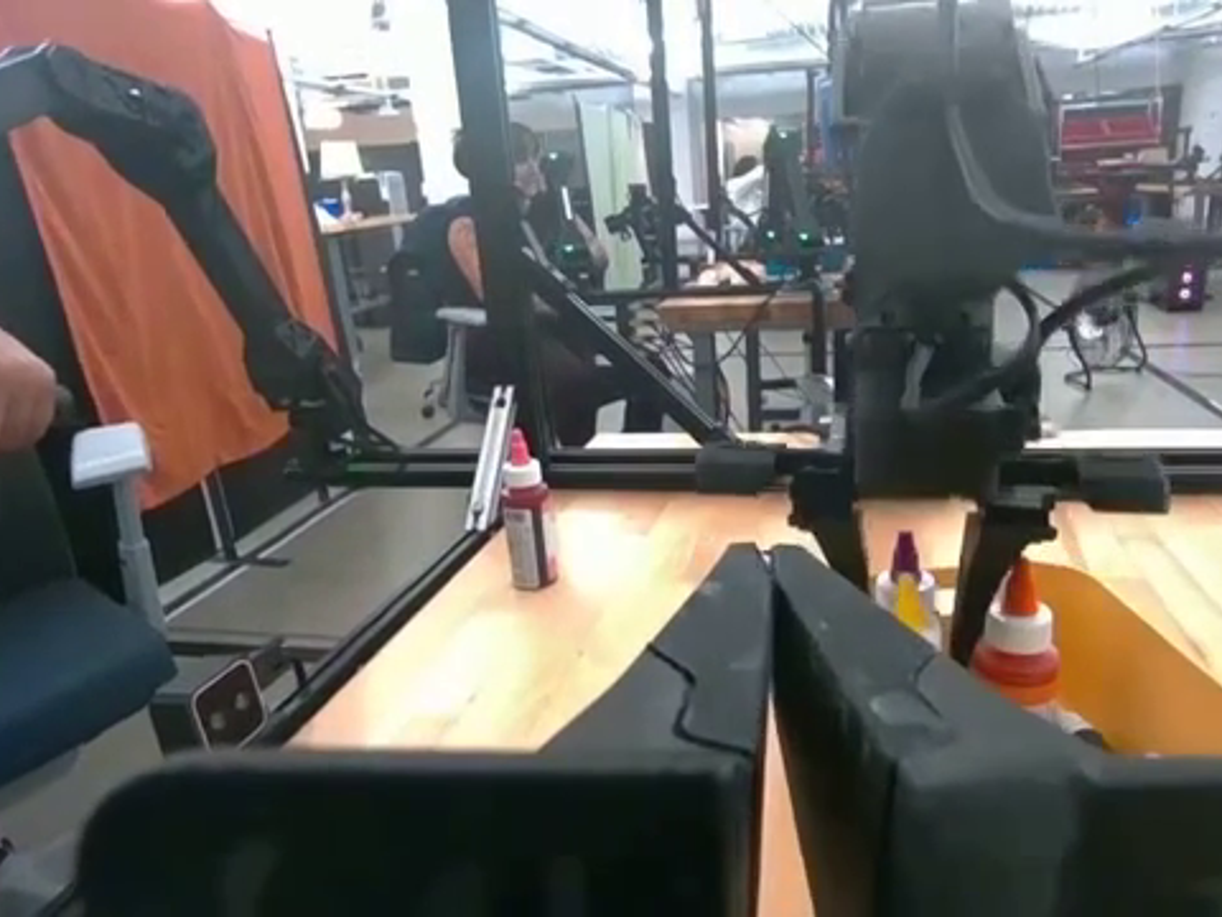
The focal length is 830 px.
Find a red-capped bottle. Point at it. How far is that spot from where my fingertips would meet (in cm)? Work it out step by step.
Where the fingertips would meet: at (773, 597), depth ≈ 10.9 cm
Red-capped bottle: at (528, 508), depth ≈ 61.1 cm
Ahead = object depth - fingertip depth = 61.1 - 10.9 = 50.2 cm
Right of the fingertips ≈ -13.3 cm
Down from the fingertips ≈ 1.9 cm
Straight-line distance = √(ahead² + right² + down²) = √(50.2² + (-13.3)² + 1.9²) = 52.0 cm
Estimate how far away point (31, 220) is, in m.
2.211
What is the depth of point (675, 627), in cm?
7.9
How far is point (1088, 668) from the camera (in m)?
0.414
